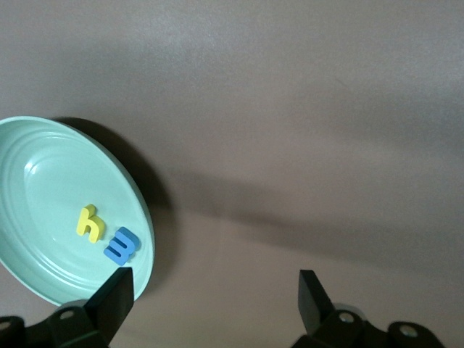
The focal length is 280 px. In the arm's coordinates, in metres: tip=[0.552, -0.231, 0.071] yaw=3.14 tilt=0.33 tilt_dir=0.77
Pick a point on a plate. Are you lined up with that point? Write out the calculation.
Plate: pixel (56, 170)
Spot straight below the gripper: (243, 223)
Error right in the picture ~ -0.179 m
Error up in the picture ~ 0.037 m
Picture right, in the arm's axes = (cos(yaw), sin(yaw)) = (cos(3.14), sin(3.14)) = (-1.000, 0.002)
Picture up, in the arm's axes = (-sin(yaw), cos(yaw)) = (-0.002, -1.000)
Move = error right * picture right + error up * picture up = -0.179 * (-1.000, 0.002) + 0.037 * (-0.002, -1.000) = (0.179, -0.037) m
Target = tip + move = (0.552, -0.231) + (0.179, -0.037) = (0.731, -0.268) m
Distance to move = sqrt(0.179**2 + (-0.037)**2) = 0.183 m
Lined up (within 0.02 m)? 0.183 >= 0.02, so no
